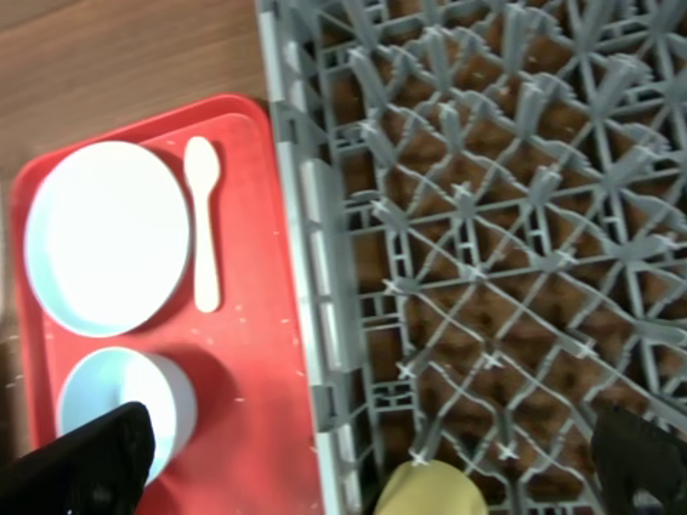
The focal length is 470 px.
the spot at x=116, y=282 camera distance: 45.6 cm.
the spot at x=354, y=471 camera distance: 31.1 cm.
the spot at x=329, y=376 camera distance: 31.1 cm.
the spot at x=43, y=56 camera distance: 51.9 cm.
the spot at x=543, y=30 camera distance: 34.6 cm.
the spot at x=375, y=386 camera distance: 36.5 cm.
